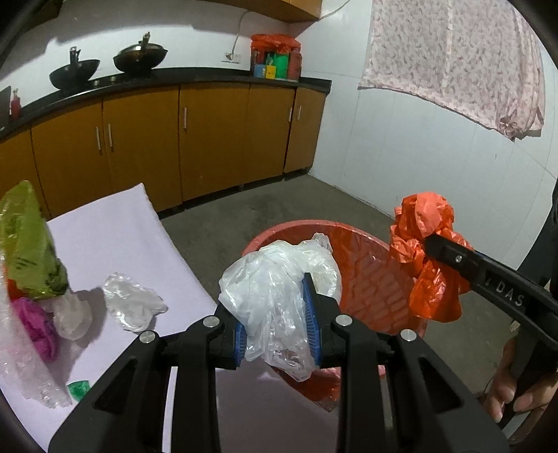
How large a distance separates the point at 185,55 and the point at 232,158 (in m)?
0.889

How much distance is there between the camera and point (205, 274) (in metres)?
0.837

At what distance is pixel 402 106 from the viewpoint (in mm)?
1051

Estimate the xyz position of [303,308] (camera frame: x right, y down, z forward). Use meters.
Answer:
(0.011, 0.038, 0.092)

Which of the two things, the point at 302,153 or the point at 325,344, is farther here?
the point at 302,153

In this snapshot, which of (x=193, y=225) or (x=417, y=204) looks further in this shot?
(x=193, y=225)

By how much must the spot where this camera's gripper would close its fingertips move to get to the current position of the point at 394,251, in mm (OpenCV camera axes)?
(105, -12, 44)

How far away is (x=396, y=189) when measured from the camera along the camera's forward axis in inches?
51.34

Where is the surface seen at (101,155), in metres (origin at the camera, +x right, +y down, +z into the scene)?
(-0.769, -0.310, 0.653)

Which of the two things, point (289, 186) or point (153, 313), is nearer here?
point (153, 313)

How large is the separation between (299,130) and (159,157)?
3.171 ft

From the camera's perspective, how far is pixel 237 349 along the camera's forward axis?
0.214ft

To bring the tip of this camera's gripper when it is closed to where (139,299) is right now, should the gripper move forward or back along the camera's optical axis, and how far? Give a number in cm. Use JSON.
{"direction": "forward", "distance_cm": 2.5}

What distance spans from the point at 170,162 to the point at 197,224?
35.6 centimetres

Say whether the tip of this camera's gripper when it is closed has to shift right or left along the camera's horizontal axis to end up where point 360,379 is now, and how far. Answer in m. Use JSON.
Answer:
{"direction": "right", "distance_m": 0.023}

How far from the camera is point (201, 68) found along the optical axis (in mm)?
1152

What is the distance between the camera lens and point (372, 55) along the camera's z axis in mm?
1057

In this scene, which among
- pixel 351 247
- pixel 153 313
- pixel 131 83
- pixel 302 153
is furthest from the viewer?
pixel 302 153

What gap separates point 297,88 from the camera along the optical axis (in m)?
1.191

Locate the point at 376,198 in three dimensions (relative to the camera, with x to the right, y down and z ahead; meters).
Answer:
(0.717, -0.208, 1.443)

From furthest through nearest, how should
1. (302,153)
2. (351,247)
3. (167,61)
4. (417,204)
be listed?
(302,153) > (167,61) > (351,247) > (417,204)

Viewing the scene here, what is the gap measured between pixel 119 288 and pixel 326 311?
0.173 metres

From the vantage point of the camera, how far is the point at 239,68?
1346 mm

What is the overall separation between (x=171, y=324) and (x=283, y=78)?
178.5 cm

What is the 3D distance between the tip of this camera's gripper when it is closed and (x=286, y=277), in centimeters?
3.4

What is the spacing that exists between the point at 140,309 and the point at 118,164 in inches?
35.78

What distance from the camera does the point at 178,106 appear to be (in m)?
0.804
